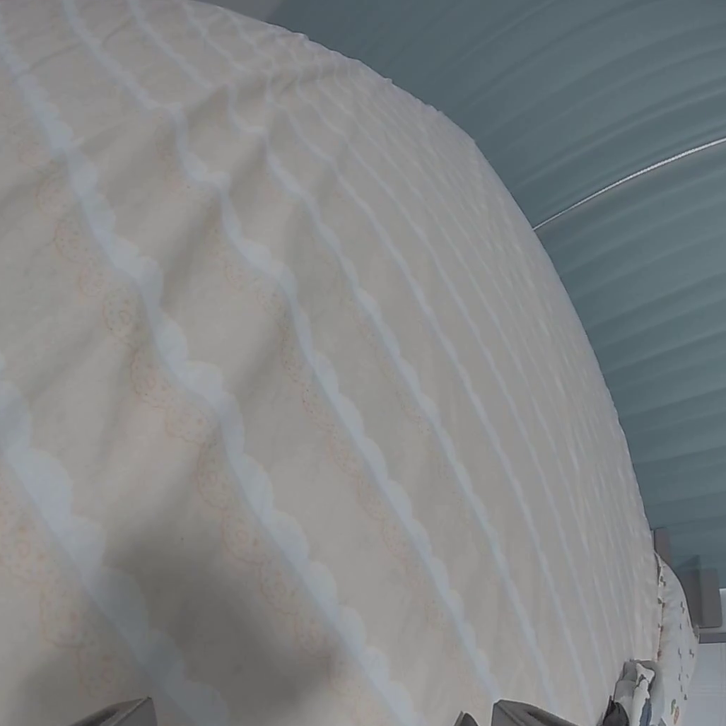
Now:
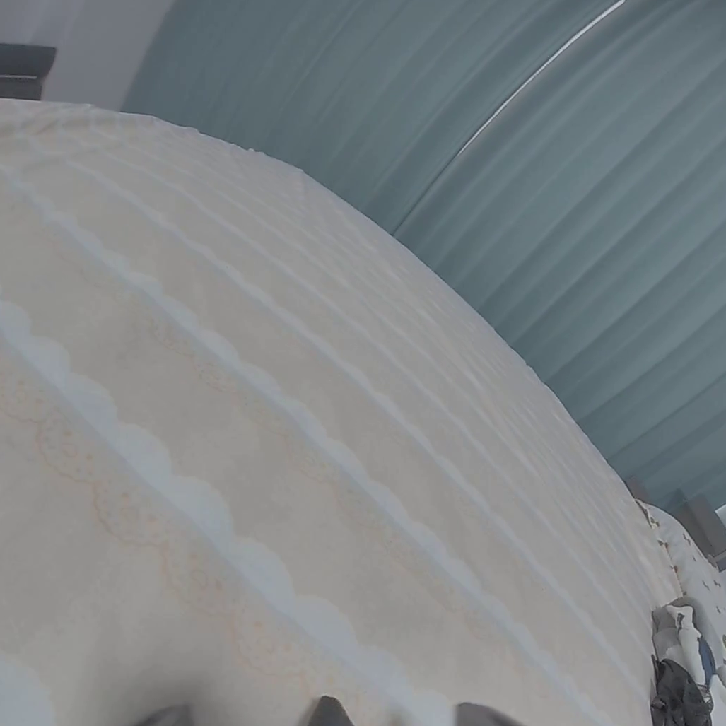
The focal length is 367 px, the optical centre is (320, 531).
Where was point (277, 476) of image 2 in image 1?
[479, 582]
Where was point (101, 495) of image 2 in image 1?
[427, 602]
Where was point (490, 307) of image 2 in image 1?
[598, 331]
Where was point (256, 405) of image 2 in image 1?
[476, 532]
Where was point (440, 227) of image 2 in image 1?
[580, 239]
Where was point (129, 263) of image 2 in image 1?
[418, 384]
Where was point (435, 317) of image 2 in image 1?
[561, 379]
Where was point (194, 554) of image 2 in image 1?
[452, 630]
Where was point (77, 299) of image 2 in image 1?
[403, 438]
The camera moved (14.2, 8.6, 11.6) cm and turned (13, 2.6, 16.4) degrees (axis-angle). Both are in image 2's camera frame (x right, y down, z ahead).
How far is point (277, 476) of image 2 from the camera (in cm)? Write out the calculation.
In image 1: (479, 582)
Lens distortion: too large to triangulate
Depth ≈ 14.5 cm
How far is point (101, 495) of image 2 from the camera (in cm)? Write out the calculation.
In image 1: (427, 602)
Lens distortion: too large to triangulate
Depth ≈ 10.1 cm
